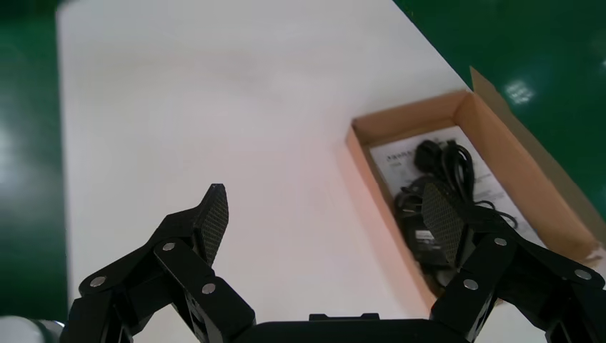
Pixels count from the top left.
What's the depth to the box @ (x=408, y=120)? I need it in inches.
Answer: around 17.0 in
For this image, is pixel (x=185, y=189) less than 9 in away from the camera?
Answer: no
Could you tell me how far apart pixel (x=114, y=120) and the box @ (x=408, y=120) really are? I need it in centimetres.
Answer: around 41.0 cm
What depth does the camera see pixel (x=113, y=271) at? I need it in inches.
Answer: around 3.5 in
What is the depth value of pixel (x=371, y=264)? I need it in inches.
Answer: around 14.5 in
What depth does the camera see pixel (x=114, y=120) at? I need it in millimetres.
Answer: around 434 mm
